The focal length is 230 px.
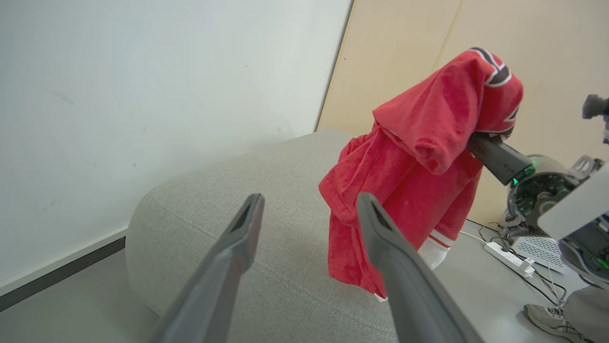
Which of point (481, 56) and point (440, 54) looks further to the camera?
point (440, 54)

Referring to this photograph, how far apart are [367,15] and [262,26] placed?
27.72 inches

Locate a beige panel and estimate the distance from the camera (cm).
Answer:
(404, 47), 116.9 cm

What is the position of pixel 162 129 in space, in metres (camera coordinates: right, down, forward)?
(-0.404, -0.147, 0.647)

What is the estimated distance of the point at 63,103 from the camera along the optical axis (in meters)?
0.425

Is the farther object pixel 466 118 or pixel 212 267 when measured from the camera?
pixel 466 118

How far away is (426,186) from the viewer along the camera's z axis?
0.200 m

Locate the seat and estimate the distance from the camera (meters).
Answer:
[228,210], 0.412 meters

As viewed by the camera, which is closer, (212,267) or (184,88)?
(212,267)

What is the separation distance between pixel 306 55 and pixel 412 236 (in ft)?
3.878

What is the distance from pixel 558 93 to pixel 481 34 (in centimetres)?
42.3

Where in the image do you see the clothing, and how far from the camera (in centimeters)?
[414, 190], 20.3 centimeters

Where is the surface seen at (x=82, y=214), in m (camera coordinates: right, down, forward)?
(-0.539, 0.079, 0.539)

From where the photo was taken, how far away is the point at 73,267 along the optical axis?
0.553 meters

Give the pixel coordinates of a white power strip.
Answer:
(509, 257)

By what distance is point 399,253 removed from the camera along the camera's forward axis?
7.5 centimetres

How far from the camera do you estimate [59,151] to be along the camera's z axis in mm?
450

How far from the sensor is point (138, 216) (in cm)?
41.8

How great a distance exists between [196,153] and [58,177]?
37.6 centimetres

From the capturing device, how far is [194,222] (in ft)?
1.276

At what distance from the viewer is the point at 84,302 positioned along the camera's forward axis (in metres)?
0.514
